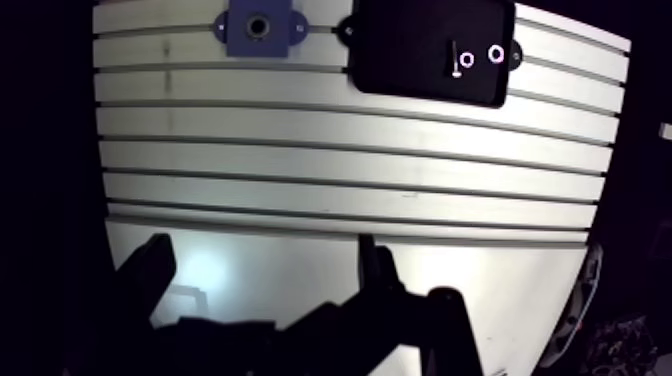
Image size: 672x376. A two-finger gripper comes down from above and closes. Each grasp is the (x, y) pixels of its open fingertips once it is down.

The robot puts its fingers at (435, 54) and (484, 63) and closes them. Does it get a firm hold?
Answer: Yes

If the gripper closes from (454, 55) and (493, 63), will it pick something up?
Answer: No

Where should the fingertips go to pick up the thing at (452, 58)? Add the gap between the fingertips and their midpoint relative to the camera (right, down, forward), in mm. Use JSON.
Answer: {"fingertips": [[439, 55], [479, 65]], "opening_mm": 55, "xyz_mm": [162, -175, 446]}

